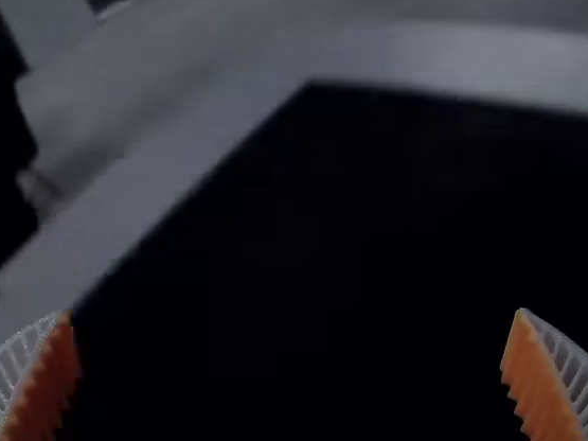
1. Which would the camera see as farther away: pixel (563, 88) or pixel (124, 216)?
pixel (124, 216)
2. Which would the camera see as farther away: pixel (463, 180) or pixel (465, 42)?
pixel (465, 42)
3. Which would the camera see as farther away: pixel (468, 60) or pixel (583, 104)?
pixel (468, 60)
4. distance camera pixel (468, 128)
64.8 centimetres
